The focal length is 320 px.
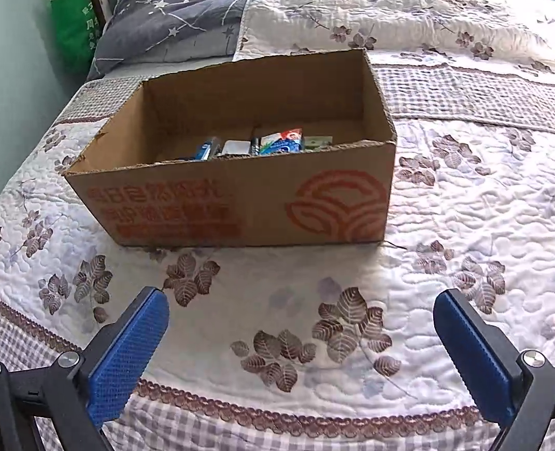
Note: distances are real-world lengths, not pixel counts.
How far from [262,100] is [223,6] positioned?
1.444ft

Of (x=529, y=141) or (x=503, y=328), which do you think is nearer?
(x=503, y=328)

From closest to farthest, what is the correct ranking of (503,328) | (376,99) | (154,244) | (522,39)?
(503,328), (376,99), (154,244), (522,39)

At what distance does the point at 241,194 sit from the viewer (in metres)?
0.27

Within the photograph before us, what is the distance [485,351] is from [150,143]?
475 millimetres

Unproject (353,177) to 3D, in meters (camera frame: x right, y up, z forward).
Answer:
(0.060, 0.038, 0.247)

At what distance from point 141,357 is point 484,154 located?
452 mm

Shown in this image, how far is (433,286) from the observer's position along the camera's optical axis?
272 millimetres

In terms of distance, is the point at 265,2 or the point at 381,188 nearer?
the point at 381,188

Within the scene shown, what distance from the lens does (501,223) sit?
29.7 cm

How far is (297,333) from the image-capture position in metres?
0.27

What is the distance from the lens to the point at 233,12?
645 millimetres

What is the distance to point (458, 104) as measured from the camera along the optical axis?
16.95 inches

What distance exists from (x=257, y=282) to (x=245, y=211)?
7.3 cm

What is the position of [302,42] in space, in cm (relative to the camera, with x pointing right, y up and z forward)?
(5.2, 41.4, 63.9)

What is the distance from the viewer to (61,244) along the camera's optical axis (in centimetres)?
38.3

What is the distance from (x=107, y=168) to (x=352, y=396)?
358 mm

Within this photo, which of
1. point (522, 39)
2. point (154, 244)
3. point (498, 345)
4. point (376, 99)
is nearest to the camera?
point (498, 345)

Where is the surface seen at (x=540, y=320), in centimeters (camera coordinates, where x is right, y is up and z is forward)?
(24.9, -9.8, 22.0)

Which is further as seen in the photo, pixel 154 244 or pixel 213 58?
pixel 213 58

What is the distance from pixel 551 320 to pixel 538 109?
40.2 cm

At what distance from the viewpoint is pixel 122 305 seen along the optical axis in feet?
1.04

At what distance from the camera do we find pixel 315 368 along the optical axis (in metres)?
0.25
